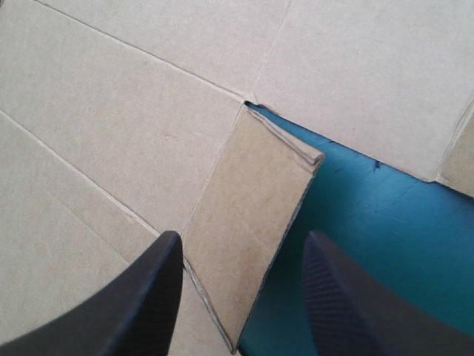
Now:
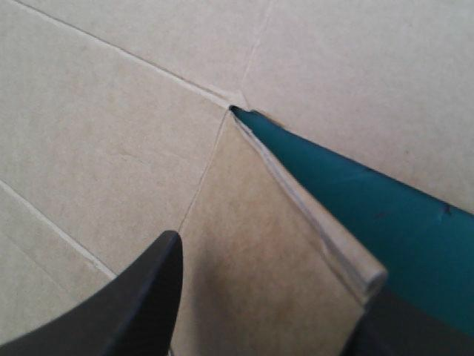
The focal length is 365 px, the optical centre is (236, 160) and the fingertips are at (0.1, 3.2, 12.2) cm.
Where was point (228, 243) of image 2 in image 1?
[238, 180]
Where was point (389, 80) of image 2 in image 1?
[345, 86]
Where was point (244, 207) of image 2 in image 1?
[251, 155]
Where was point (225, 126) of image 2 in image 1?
[240, 114]
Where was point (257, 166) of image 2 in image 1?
[261, 130]
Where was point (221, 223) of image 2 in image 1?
[233, 172]
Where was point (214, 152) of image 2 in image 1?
[231, 131]
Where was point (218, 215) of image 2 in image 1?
[232, 167]
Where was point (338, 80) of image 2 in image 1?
[314, 85]
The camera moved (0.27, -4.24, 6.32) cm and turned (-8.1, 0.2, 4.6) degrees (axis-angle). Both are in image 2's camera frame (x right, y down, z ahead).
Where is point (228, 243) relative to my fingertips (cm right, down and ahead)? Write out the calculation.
Same point in image 1: (238, 180)
Lens distortion: small
Corrected for the turn = (238, 180) rotated by (8.1, -0.2, -4.6) degrees = (236, 128)
Parallax in y = 128 - 243 = -115 px
Pixels from centre = 128 - 160 = -32 px
Depth = (focal length * move down - pixels from centre * move ahead) / parallax = (365 * (-4.24) - (-32) * 6.32) / (-115) = (-1547.6 - (-202.24)) / (-115) = -1345.36 / (-115) = 11.7 cm
Right of the camera = (x - centre x) * depth / focal length = (228 - 236) * 11.7 / 365 = -0.3 cm
Down from the camera = (y - centre y) * depth / focal length = (243 - 160) * 11.7 / 365 = 2.7 cm
Offset = (right, down, depth) - fingertips = (-0.3, 2.7, 11.7) - (0.1, 3.2, 12.2) = (-0.4, -0.5, -0.5) cm
Between the fingers? yes
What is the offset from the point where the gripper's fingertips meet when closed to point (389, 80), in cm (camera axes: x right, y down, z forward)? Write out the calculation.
Same point in image 1: (345, 86)
Lens distortion: small
Corrected for the turn = (345, 86) rotated by (8.1, -0.2, -4.6) degrees = (339, 21)
Parallax in y = 21 - 80 = -59 px
Pixels from centre = 21 - 160 = -139 px
Depth = (focal length * move down - pixels from centre * move ahead) / parallax = (365 * (-4.24) - (-139) * 6.32) / (-59) = (-1547.6 - (-878.48)) / (-59) = -669.12 / (-59) = 11.3 cm
Right of the camera = (x - centre x) * depth / focal length = (389 - 236) * 11.3 / 365 = 4.7 cm
Down from the camera = (y - centre y) * depth / focal length = (80 - 160) * 11.3 / 365 = -2.5 cm
Offset = (right, down, depth) - fingertips = (4.7, -2.5, 11.3) - (0.1, 3.2, 12.2) = (4.6, -5.7, -0.9) cm
Between the fingers? no
